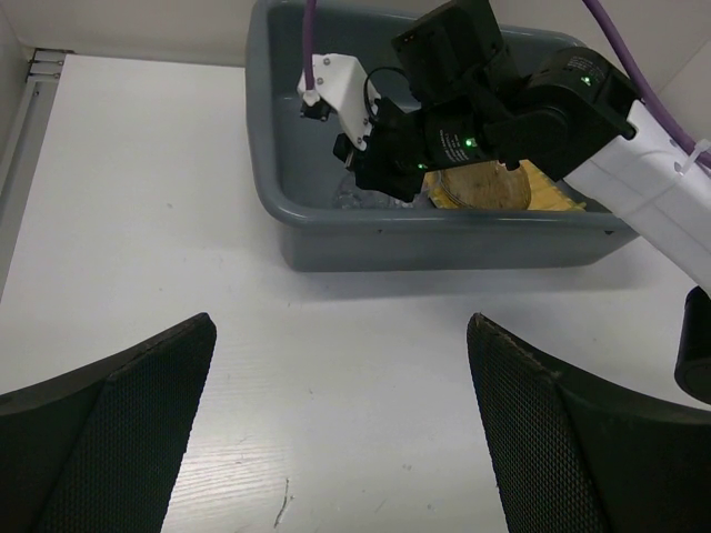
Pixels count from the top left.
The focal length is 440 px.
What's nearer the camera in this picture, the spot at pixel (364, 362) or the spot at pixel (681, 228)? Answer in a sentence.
Measured from the camera, the closer of the spot at pixel (364, 362) and the spot at pixel (681, 228) is the spot at pixel (681, 228).
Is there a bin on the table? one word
Yes
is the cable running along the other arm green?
No, the cable on that arm is purple.
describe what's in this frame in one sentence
A black and white robot arm with a purple cable reaches into a gray bin holding a yellow item, a round brownish object and some clear plastic, on a white table with two dark gripper fingers in the foreground.
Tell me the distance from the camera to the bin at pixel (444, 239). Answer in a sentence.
From where the picture was taken, the bin at pixel (444, 239) is about 47.1 cm away.
